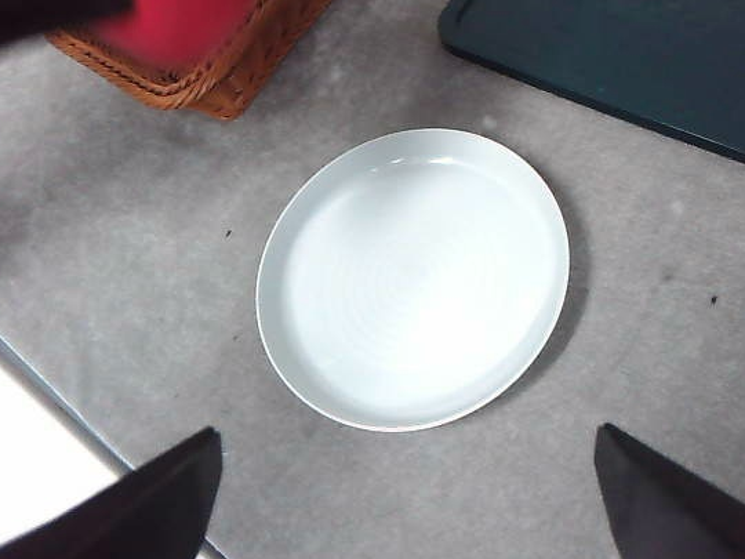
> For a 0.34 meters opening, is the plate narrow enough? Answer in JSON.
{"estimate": true}
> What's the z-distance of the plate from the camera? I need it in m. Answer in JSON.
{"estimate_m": 0.368}
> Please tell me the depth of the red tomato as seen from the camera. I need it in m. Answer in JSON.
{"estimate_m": 0.239}
